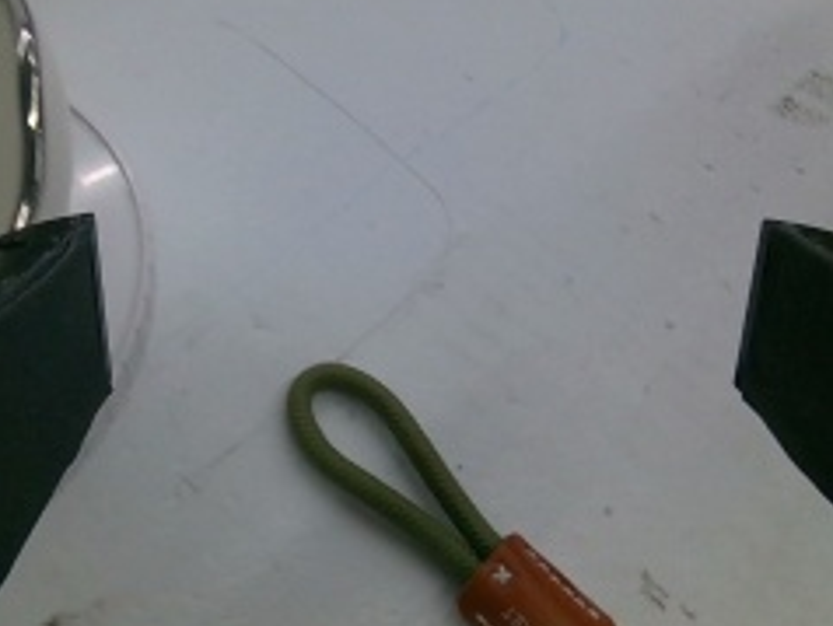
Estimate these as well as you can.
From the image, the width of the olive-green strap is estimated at 23 millimetres.
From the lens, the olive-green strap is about 184 millimetres away.
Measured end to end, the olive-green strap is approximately 65 millimetres.
